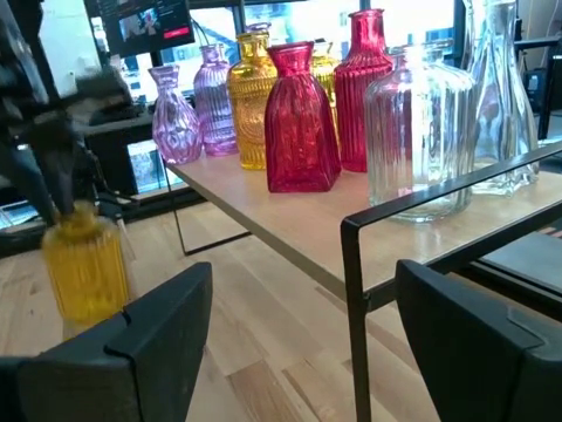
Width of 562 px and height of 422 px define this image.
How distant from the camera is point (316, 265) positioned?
197 mm

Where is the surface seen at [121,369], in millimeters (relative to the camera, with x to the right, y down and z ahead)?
(-23, 23, 55)

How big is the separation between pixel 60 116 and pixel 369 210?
0.256 meters

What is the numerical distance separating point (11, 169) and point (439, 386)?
0.323 metres

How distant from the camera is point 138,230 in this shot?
672mm

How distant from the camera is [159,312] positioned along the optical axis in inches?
2.86

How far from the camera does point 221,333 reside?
0.381 meters

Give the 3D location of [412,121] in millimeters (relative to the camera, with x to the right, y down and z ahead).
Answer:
(72, -49, 211)

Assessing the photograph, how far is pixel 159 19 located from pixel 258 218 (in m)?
1.116

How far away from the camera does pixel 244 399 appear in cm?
30.2

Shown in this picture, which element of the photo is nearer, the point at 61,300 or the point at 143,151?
the point at 61,300

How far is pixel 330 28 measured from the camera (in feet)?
12.827

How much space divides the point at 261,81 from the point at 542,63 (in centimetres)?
372.4

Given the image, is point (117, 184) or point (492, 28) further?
point (117, 184)

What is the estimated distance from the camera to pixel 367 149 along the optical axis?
0.242 m

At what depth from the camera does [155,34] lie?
1178 mm

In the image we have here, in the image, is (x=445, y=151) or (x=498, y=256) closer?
(x=445, y=151)
